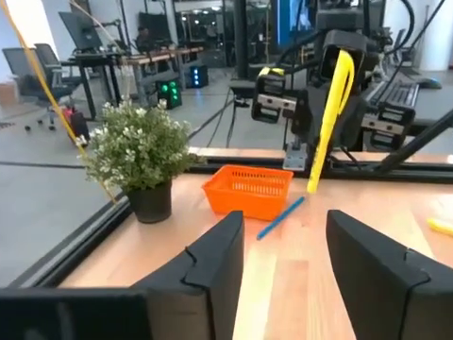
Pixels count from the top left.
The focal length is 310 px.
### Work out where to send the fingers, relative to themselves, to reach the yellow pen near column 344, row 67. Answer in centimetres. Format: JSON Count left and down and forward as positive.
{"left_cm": -7.1, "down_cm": -5.1, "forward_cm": 21.6}

